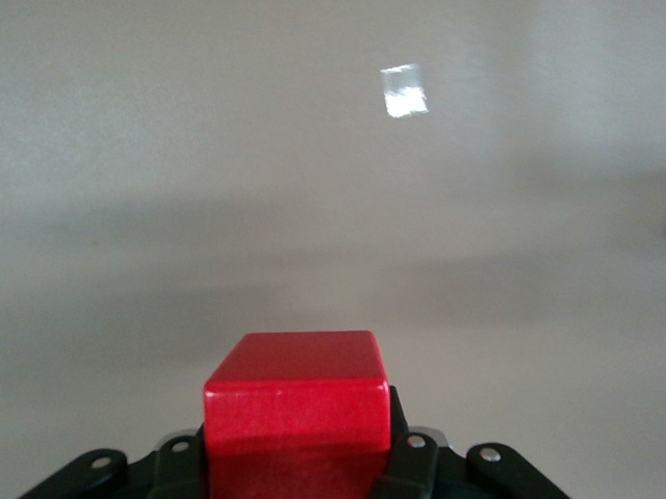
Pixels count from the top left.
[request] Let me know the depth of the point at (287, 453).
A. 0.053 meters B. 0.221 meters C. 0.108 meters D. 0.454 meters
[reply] C. 0.108 meters
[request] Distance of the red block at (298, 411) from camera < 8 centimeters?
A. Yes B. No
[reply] B. No
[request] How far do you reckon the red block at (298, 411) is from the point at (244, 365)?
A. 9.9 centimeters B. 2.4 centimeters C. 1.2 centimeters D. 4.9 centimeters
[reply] B. 2.4 centimeters
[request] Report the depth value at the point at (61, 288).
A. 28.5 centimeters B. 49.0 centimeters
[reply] A. 28.5 centimeters
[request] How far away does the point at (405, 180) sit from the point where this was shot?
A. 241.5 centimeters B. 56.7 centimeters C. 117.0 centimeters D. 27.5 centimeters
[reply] D. 27.5 centimeters
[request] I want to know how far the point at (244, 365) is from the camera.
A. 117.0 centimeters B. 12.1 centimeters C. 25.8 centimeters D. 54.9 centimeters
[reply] B. 12.1 centimeters
